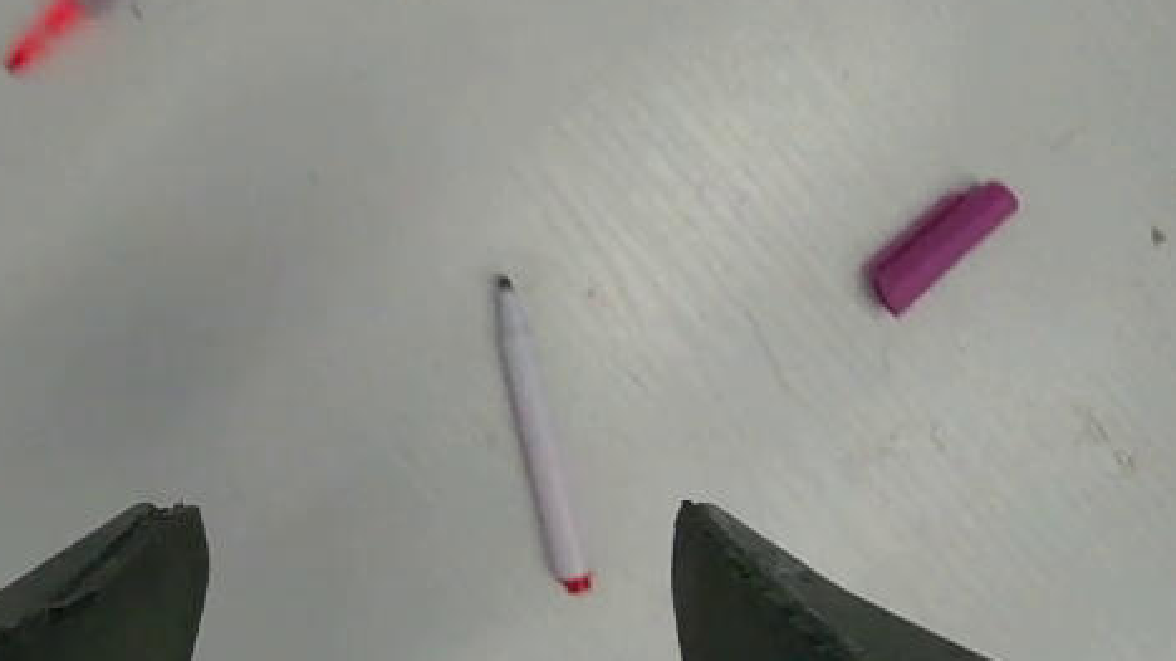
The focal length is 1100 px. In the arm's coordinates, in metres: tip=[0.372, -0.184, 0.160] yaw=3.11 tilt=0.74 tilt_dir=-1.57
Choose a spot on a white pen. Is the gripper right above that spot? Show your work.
White pen: at (518, 353)
Spot straight below the gripper: (455, 373)
Error right in the image ≈ 0.017 m
Error up in the image ≈ 0.006 m
Image right, in the arm's axes = (cos(yaw), sin(yaw)) = (cos(3.11), sin(3.11)) = (-1.000, 0.032)
Image up, in the arm's axes = (-sin(yaw), cos(yaw)) = (-0.032, -1.000)
Move = error right * image right + error up * image up = 0.017 * (-1.000, 0.032) + 0.006 * (-0.032, -1.000) = (-0.017, -0.005) m
Goal = tip + move = (0.372, -0.184) + (-0.017, -0.005) = (0.355, -0.189) m
Length of the move = sqrt((-0.017)^2 + (-0.005)^2) = 0.018 m
Lined up (within 0.02 m)? 0.018 < 0.02, so yes
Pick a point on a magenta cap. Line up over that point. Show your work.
Magenta cap: at (963, 217)
Spot straight below the gripper: (455, 373)
Error right in the image ≈ 0.130 m
Error up in the image ≈ 0.042 m
Image right, in the arm's axes = (cos(yaw), sin(yaw)) = (cos(3.11), sin(3.11)) = (-1.000, 0.032)
Image up, in the arm's axes = (-sin(yaw), cos(yaw)) = (-0.032, -1.000)
Move = error right * image right + error up * image up = 0.130 * (-1.000, 0.032) + 0.042 * (-0.032, -1.000) = (-0.131, -0.038) m
Goal = tip + move = (0.372, -0.184) + (-0.131, -0.038) = (0.241, -0.222) m
Length of the move = sqrt((-0.131)^2 + (-0.038)^2) = 0.136 m
Lined up to begin with (within 0.02 m)? 0.136 >= 0.02, so no
